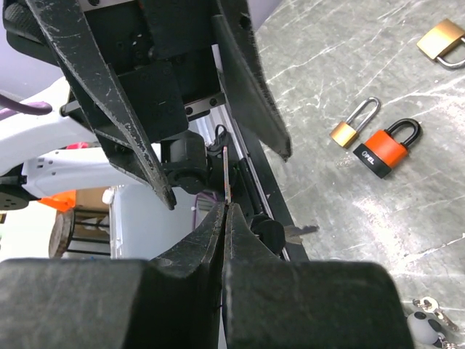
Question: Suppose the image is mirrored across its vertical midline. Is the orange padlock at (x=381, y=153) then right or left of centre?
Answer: left

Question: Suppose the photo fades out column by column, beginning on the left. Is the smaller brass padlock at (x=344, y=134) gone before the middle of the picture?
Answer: no

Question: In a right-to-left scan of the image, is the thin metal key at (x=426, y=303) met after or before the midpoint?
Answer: before

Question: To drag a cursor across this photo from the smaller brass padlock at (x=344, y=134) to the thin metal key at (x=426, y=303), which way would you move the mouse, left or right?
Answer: right

